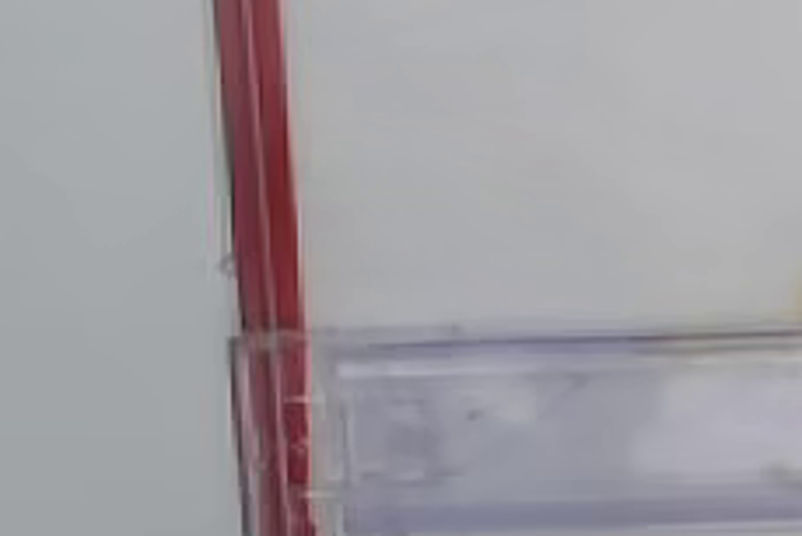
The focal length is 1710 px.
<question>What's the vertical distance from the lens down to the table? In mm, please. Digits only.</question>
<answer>274</answer>
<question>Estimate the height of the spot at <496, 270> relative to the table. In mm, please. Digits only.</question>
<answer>0</answer>
